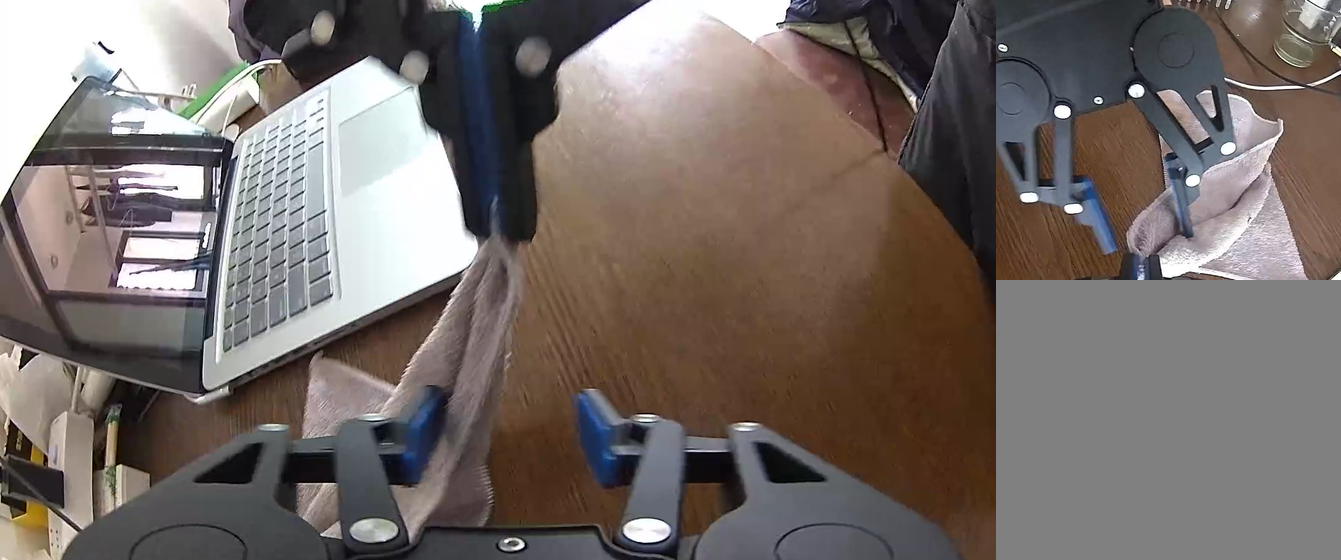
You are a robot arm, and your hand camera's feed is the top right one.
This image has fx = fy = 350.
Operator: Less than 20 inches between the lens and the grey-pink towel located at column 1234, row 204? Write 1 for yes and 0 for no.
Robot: 1
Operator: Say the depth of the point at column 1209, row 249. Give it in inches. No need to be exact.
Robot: 10
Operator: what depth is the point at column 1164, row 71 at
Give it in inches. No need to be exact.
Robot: 7
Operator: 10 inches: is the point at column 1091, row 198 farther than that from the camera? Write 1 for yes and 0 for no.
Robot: 0
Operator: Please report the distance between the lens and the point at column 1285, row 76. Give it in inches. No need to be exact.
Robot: 17
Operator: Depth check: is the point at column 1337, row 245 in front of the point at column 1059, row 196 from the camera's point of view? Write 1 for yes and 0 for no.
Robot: 0
